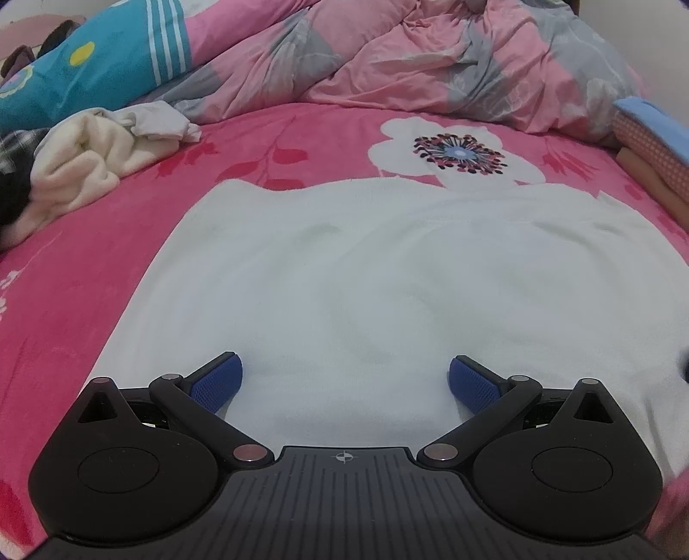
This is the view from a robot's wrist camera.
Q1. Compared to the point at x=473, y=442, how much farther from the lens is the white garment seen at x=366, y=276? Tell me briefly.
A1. 12.7 cm farther.

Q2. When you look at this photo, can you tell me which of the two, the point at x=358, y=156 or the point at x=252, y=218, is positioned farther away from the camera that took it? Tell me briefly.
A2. The point at x=358, y=156 is the more distant one.

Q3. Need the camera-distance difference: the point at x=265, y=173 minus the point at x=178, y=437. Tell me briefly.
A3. The point at x=265, y=173 is farther by 28.2 cm.

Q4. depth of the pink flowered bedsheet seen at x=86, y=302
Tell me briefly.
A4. Maybe 19.5 cm.

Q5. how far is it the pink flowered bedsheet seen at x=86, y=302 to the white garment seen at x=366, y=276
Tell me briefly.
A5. Close to 21.8 cm.

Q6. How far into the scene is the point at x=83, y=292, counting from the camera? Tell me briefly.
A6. Estimated at 20.3 cm.

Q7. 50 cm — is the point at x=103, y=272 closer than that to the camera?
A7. Yep

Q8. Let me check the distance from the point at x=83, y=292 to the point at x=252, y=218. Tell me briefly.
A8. Approximately 16.1 cm.

